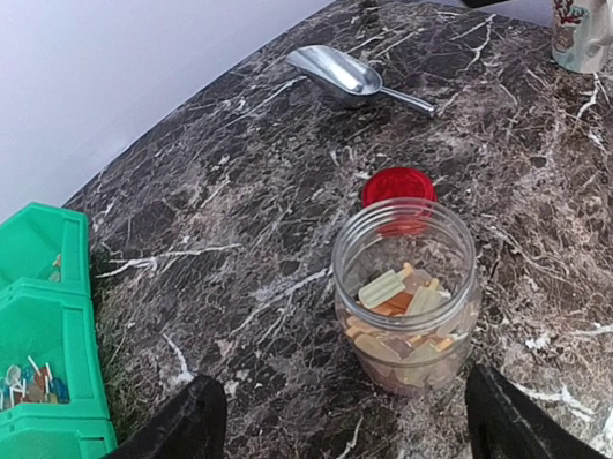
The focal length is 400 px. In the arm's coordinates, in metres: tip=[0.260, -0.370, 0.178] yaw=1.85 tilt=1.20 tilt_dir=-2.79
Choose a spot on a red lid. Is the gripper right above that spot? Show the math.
Red lid: at (400, 181)
Where the gripper would land: (392, 451)
Offset right in the image: about 0.025 m
Offset up in the image: about 0.221 m
Image right, in the arm's axes = (cos(yaw), sin(yaw)) = (cos(1.85), sin(1.85)) = (-0.276, 0.961)
Image up, in the arm's axes = (-sin(yaw), cos(yaw)) = (-0.961, -0.276)
Move = offset right * image right + offset up * image up = 0.025 * (-0.276, 0.961) + 0.221 * (-0.961, -0.276) = (-0.219, -0.037) m
New position = tip + move = (0.260, -0.370) + (-0.219, -0.037) = (0.041, -0.407) m
Distance to move = sqrt((-0.219)^2 + (-0.037)^2) = 0.222 m
Lined up (within 0.02 m)? 0.222 >= 0.02, so no
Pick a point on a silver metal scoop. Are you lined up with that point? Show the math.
Silver metal scoop: at (345, 77)
Where the gripper would land: (392, 451)
Offset right in the image: about -0.016 m
Offset up in the image: about 0.351 m
Image right, in the arm's axes = (cos(yaw), sin(yaw)) = (cos(1.85), sin(1.85)) = (-0.276, 0.961)
Image up, in the arm's axes = (-sin(yaw), cos(yaw)) = (-0.961, -0.276)
Move = offset right * image right + offset up * image up = -0.016 * (-0.276, 0.961) + 0.351 * (-0.961, -0.276) = (-0.333, -0.112) m
New position = tip + move = (0.260, -0.370) + (-0.333, -0.112) = (-0.073, -0.482) m
Distance to move = sqrt((-0.333)^2 + (-0.112)^2) = 0.351 m
Lined up (within 0.02 m)? 0.351 >= 0.02, so no
